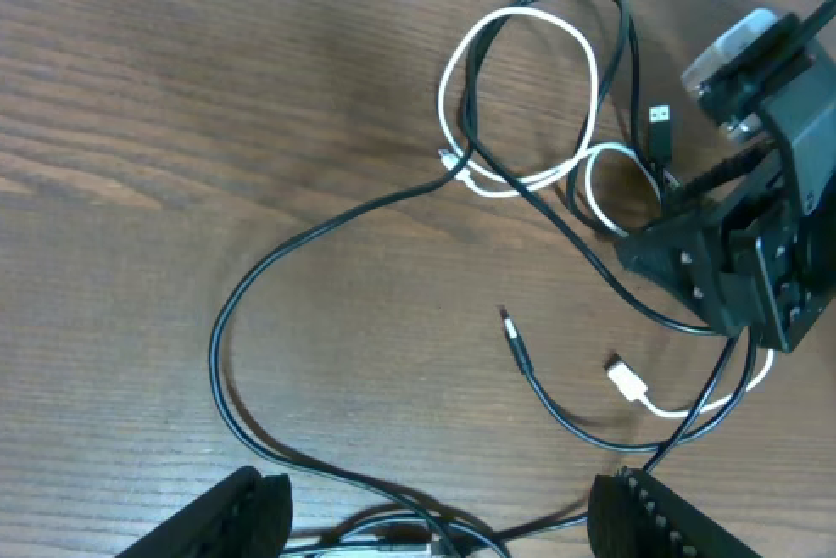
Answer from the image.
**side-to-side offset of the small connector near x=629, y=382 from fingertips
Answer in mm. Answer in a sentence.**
To be in line with the small connector near x=629, y=382, the fingertips should slide 119 millimetres to the right.

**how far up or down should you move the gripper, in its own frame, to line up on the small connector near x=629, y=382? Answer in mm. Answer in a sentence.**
The up/down offset of the small connector near x=629, y=382 from the tool axis, in gripper coordinates, is 126 millimetres down.

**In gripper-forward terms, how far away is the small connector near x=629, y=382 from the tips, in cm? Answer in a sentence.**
Along the tool axis, the small connector near x=629, y=382 sits beyond the tool tip by 22.3 centimetres.

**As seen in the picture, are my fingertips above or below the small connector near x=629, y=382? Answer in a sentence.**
The fingertips appear below the small connector near x=629, y=382 in the picture.

